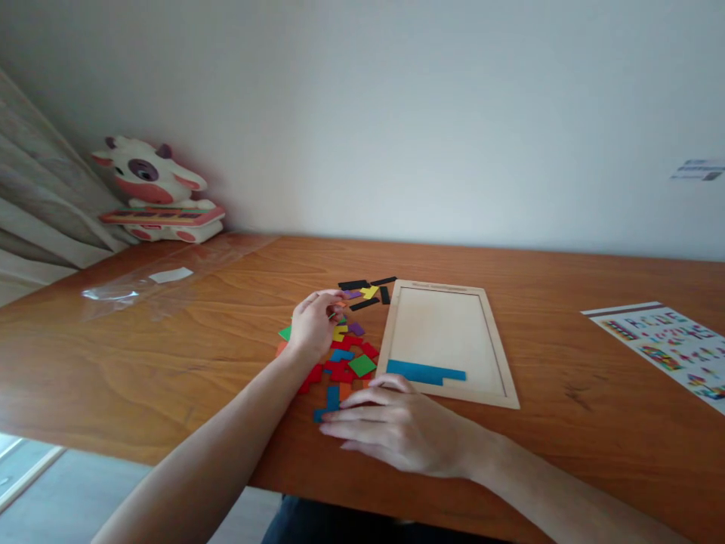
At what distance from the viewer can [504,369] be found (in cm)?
32.5

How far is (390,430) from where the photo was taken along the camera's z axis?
218mm

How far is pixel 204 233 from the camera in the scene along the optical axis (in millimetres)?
661

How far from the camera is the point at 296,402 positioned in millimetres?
297

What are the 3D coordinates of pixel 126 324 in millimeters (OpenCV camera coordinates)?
(-419, 123, 420)

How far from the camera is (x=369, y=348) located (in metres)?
0.36

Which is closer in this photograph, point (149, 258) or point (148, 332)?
point (148, 332)

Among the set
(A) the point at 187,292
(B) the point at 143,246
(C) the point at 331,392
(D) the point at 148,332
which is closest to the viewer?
(C) the point at 331,392

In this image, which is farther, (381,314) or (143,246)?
(143,246)

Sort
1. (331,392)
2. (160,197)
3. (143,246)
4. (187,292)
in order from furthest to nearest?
1. (143,246)
2. (160,197)
3. (187,292)
4. (331,392)

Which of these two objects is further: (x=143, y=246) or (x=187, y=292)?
(x=143, y=246)

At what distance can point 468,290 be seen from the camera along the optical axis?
1.517 feet

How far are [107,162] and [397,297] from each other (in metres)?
0.83

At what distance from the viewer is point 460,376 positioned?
316 mm

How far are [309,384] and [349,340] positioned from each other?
0.10m

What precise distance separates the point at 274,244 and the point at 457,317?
0.54 m

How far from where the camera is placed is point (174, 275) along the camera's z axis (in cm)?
54.0

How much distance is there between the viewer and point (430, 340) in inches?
14.39

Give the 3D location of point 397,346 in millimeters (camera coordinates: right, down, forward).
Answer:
(54, 150, 357)

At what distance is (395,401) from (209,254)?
0.64m

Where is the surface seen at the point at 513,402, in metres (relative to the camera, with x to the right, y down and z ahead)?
(0.185, 0.212, 0.285)

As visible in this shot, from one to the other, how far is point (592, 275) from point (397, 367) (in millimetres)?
521

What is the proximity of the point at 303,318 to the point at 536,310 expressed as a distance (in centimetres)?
41.5
